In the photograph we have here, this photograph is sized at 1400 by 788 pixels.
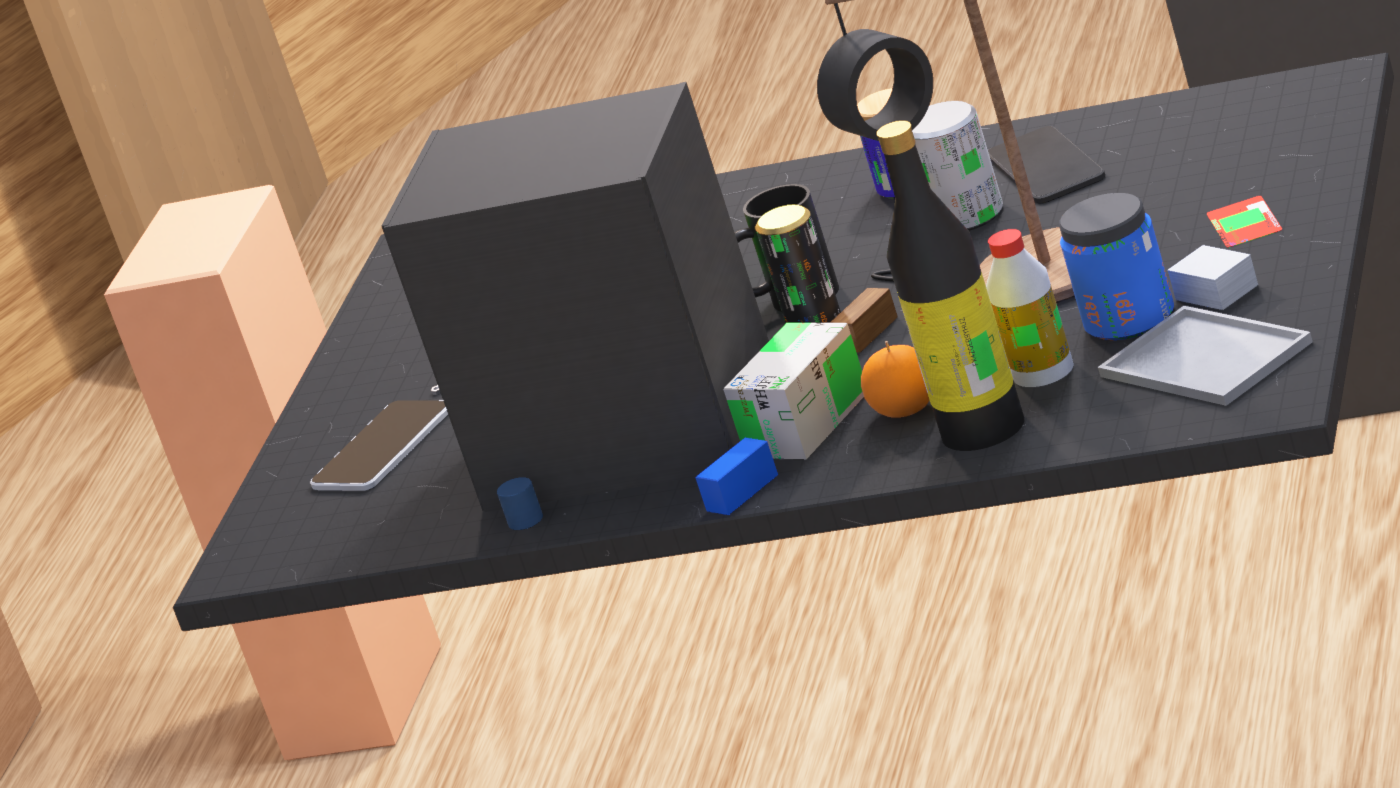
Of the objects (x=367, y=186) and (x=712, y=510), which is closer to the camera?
(x=712, y=510)

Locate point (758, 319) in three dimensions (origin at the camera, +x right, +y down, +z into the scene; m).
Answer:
(0.055, -0.069, 4.314)

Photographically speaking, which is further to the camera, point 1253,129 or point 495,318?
point 1253,129

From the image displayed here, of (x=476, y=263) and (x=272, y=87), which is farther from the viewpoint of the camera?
(x=272, y=87)

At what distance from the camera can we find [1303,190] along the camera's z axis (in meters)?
4.349

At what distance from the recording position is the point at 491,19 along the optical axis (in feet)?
24.812

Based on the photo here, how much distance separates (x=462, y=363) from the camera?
417.6 cm

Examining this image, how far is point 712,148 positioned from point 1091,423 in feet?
9.719

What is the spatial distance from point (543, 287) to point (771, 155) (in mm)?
2790

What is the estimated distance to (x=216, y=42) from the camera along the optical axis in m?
6.958

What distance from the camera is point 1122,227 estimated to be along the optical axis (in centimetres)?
413.5

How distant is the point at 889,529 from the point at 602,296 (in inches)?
66.32

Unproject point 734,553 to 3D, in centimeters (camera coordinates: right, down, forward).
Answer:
(4.3, 20.0, 581.1)

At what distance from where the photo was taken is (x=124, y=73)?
21.737 ft

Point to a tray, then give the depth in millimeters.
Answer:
[1205, 355], 4104 millimeters

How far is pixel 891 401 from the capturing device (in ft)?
13.592

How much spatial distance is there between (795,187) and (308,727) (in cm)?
145.8

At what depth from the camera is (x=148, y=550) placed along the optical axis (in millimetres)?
6310
